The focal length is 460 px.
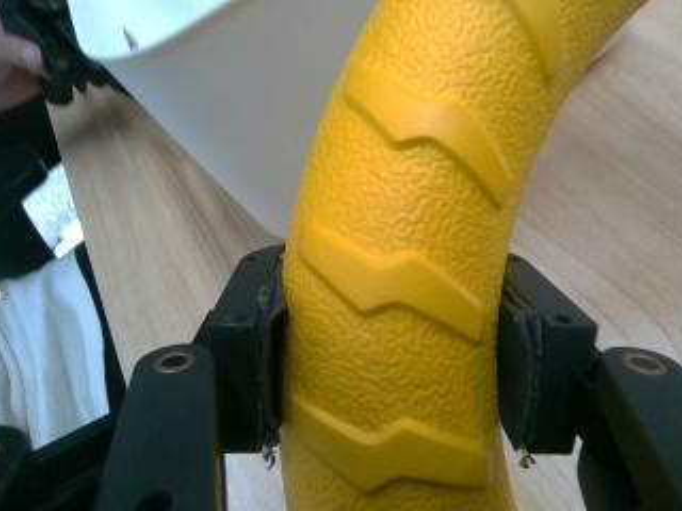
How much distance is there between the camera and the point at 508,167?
0.07 metres

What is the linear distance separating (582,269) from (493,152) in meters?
0.17

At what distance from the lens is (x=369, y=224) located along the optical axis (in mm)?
68

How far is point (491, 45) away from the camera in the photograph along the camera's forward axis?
0.06 meters

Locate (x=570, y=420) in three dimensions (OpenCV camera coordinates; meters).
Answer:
(0.036, 0.026, 0.073)

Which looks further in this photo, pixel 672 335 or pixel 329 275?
pixel 672 335

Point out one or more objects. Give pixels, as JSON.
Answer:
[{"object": "ring", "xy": [401, 265]}]

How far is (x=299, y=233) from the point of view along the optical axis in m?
0.08

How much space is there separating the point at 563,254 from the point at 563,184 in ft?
0.13

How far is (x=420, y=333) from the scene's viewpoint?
2.70 inches

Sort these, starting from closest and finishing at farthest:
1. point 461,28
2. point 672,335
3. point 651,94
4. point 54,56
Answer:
point 461,28
point 672,335
point 651,94
point 54,56

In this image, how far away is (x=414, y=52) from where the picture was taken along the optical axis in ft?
0.22

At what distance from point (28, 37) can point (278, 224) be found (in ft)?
0.77

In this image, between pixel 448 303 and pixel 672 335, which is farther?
pixel 672 335

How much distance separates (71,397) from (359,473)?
0.34m

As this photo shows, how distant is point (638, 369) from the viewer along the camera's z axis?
66 millimetres

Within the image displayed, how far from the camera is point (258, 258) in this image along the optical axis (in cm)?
9.6

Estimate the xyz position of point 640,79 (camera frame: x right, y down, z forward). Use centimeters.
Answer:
(16.3, -9.6, 25.0)
